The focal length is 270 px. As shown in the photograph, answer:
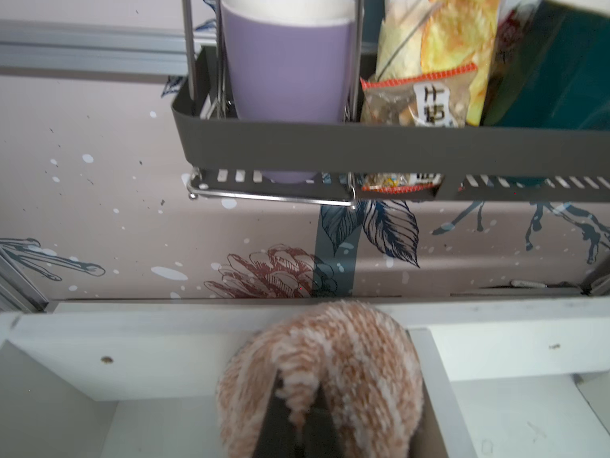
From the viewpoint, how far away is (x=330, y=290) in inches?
22.57

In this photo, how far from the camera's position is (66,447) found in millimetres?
146

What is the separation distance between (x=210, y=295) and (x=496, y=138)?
53.3 centimetres

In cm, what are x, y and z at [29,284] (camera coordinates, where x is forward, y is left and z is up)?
(49.1, 51.3, -9.6)

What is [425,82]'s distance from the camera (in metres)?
0.180

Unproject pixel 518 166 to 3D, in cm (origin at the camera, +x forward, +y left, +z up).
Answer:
(19.3, -15.1, 4.2)

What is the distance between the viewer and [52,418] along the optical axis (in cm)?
13.6

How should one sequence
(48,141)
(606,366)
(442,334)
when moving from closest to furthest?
(442,334), (606,366), (48,141)

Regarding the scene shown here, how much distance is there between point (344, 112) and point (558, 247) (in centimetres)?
63.9

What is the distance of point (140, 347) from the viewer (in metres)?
0.126

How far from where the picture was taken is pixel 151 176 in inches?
15.18

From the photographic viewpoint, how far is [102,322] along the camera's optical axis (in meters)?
0.121

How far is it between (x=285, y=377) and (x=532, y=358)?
0.178m

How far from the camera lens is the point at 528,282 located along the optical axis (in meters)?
0.642

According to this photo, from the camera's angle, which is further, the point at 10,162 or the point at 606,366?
the point at 10,162

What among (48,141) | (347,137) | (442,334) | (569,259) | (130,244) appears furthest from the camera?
(569,259)

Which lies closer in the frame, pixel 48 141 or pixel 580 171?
pixel 580 171

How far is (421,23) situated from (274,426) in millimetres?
229

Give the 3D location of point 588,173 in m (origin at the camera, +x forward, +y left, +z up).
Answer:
(0.202, -0.209, 0.038)

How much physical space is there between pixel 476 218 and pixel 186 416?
52.6 centimetres

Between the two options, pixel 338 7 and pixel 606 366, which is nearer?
pixel 338 7

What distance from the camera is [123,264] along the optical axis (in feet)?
1.596

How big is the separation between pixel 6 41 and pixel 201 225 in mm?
282
